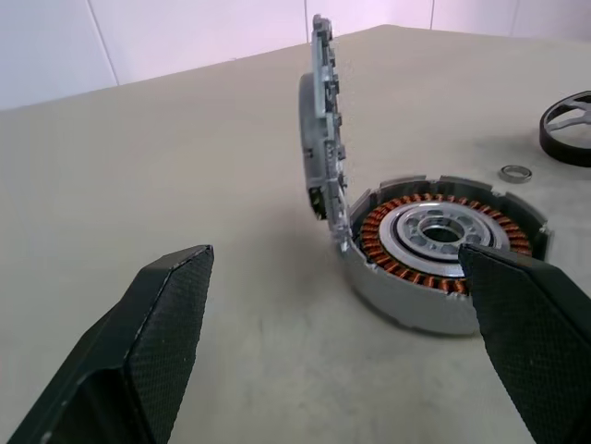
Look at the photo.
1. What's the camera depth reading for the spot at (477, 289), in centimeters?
9.0
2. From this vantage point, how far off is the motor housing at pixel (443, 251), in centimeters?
14.8
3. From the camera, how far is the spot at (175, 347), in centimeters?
7.2
